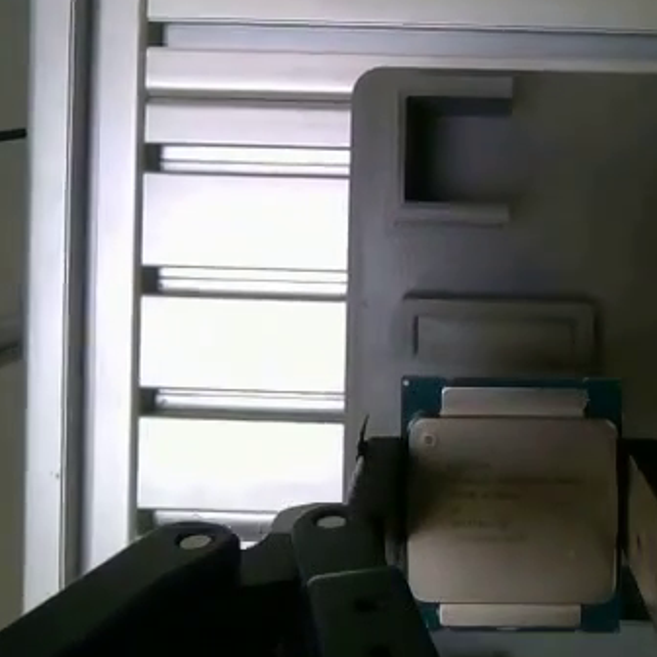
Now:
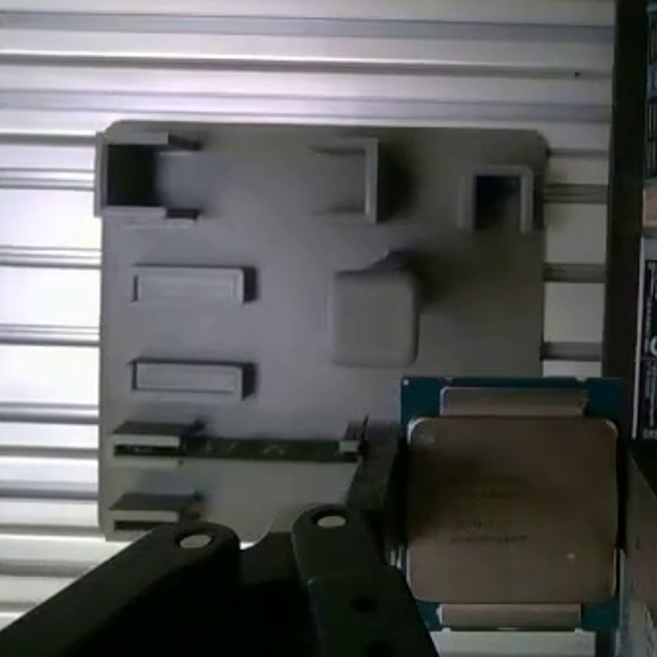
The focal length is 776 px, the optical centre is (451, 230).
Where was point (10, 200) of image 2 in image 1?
[195, 193]
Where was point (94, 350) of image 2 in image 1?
[330, 429]
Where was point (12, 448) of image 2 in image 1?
hidden
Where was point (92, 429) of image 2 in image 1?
hidden
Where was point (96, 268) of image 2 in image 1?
[334, 301]
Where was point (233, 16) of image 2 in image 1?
out of view
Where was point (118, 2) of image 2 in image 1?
out of view
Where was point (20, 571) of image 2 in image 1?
out of view
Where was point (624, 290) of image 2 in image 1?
out of view
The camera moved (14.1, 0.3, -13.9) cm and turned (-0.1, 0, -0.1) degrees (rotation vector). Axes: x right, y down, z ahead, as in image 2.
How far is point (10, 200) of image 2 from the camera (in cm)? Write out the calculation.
In image 1: (195, 193)
Lens distortion: small
With the camera's turn undone = (195, 193) rotated by (0.1, 0, 0.1) degrees = (195, 191)
Shift in x = 195 - 10 = 185 px
Pixels from centre = 195 - 451 = -256 px
Depth = (focal length * move right - pixels from centre * move ahead) / shift = (776 * 14.1 - (-256) * (-13.9)) / 185 = (10941.6 - 3558.4) / 185 = 7383.2 / 185 = 39.9 cm
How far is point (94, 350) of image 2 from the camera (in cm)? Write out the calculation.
In image 1: (330, 429)
Lens distortion: small
With the camera's turn undone = (330, 429) rotated by (0.1, 0, 0.1) degrees = (330, 427)
Shift in x = 330 - 94 = 236 px
Pixels from centre = 330 - 451 = -121 px
Depth = (focal length * move right - pixels from centre * move ahead) / shift = (776 * 14.1 - (-121) * (-13.9)) / 236 = (10941.6 - 1681.9) / 236 = 9259.7 / 236 = 39.2 cm
